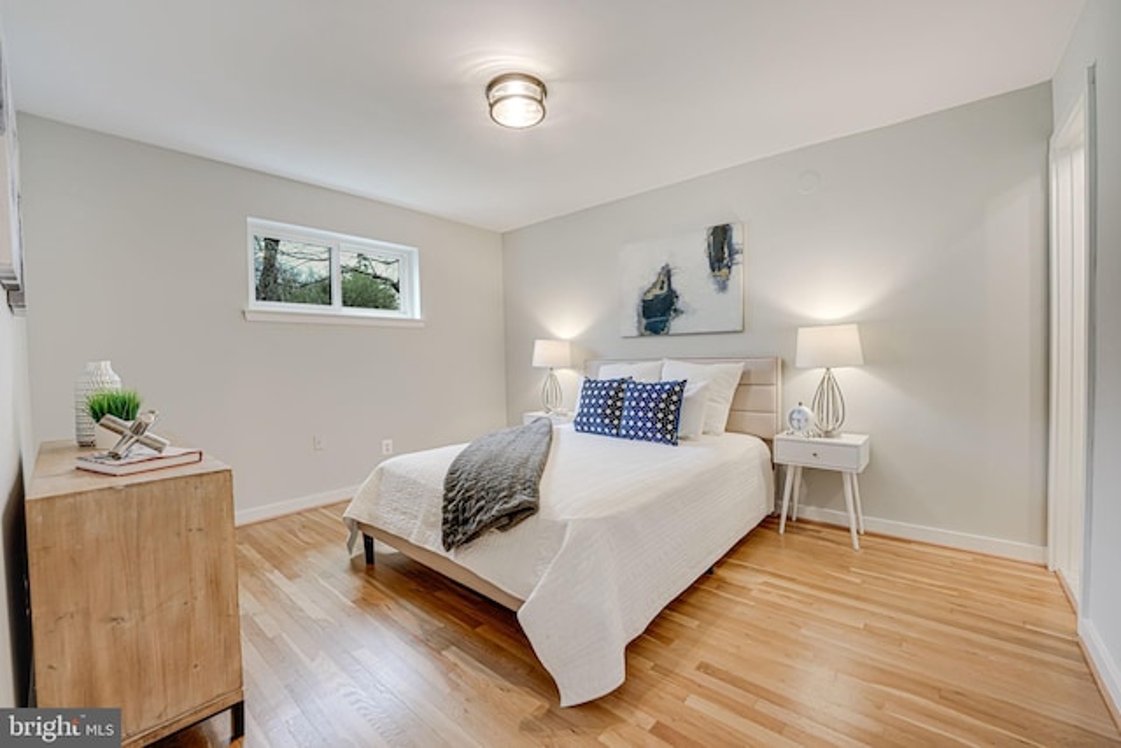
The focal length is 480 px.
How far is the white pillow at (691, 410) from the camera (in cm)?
296.2
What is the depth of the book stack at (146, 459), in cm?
136.7
